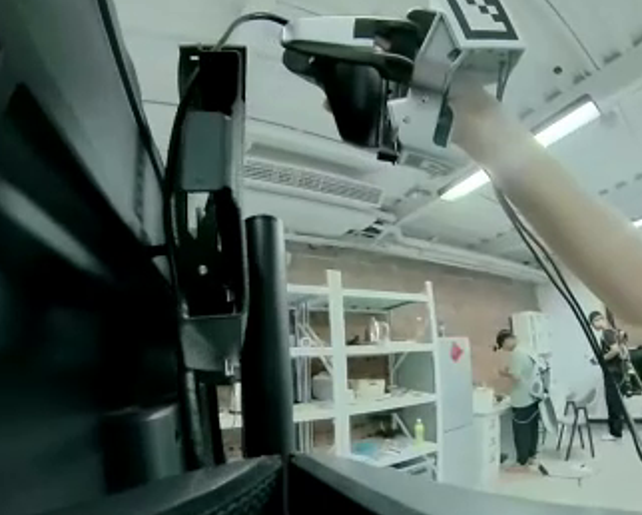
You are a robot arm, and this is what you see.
From where the picture was taken, the spot at (90, 468) is about 0.3 ft away.
The z-distance from the camera to the spot at (529, 334) is 13.5 ft.
The spot at (64, 346) is at a depth of 0.4 ft.
When the spot at (28, 186) and the spot at (433, 270) are compared by camera distance, the farther is the spot at (433, 270).
As far as I can tell, the spot at (549, 316) is 15.5 ft from the camera.
Seen from the camera, the spot at (527, 292) lies at a depth of 16.9 ft.
The distance separating the spot at (90, 468) and the spot at (433, 270) is roughly 13.4 ft.
